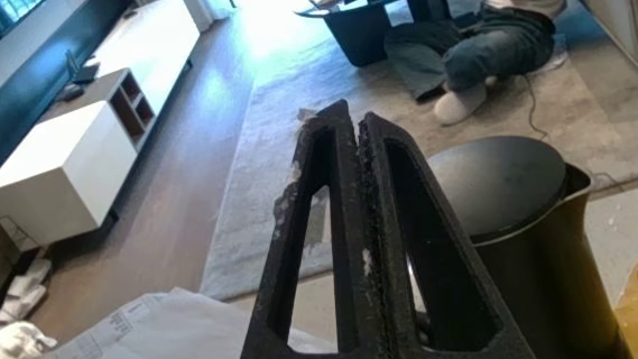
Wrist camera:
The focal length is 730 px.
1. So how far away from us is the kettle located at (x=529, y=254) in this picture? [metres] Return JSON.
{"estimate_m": 0.46}
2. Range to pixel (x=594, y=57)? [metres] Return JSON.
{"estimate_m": 2.71}
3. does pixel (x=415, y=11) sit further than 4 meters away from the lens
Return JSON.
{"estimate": false}
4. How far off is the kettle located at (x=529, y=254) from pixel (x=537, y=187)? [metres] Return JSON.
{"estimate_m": 0.04}
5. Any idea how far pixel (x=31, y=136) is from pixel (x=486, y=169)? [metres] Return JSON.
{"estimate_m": 2.98}
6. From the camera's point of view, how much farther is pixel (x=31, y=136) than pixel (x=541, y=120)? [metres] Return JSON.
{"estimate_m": 0.64}
